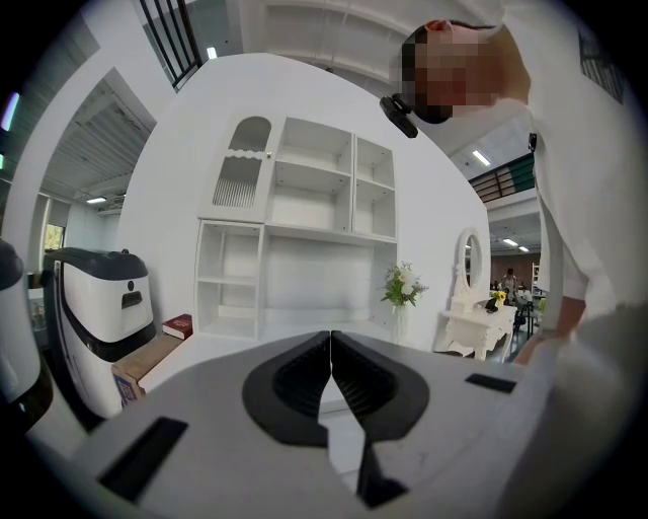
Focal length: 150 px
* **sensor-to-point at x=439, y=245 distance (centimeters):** 119
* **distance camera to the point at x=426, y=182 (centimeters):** 120
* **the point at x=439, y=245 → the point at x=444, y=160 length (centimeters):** 110
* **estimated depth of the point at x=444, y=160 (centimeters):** 134
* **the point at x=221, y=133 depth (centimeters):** 80
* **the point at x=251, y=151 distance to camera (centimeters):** 60
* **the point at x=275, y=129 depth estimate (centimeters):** 63
